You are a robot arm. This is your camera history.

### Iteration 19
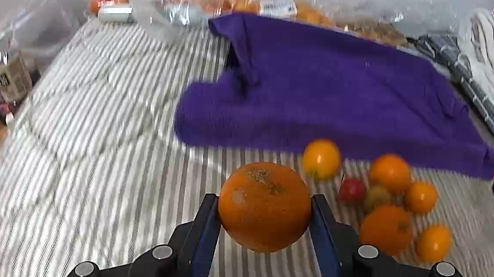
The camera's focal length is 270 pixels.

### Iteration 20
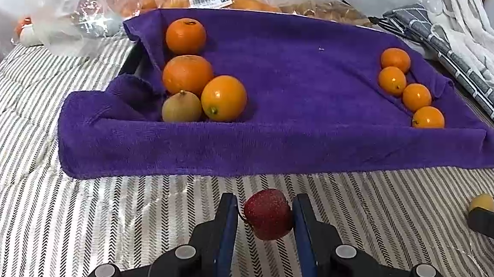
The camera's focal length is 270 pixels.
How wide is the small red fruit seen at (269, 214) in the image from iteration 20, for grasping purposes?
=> 2.0 cm
